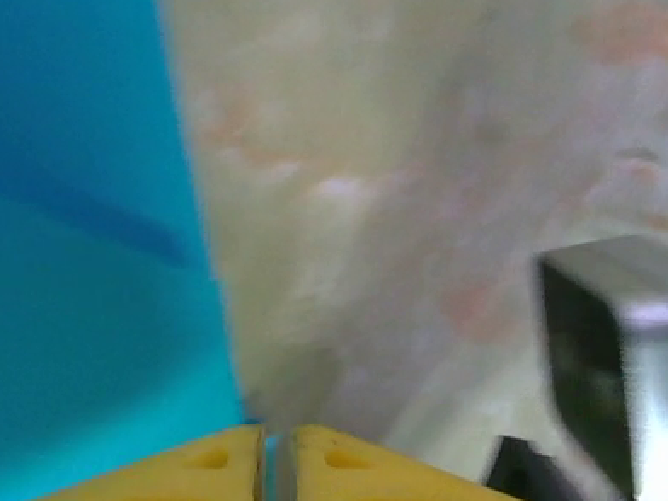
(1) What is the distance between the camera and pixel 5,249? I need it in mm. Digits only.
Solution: 86
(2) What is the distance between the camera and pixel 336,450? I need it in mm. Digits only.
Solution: 83
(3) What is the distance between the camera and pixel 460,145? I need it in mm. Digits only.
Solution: 186
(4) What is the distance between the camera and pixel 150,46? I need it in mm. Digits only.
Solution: 96
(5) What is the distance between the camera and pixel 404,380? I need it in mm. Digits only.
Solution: 197
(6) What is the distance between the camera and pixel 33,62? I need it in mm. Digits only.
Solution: 82
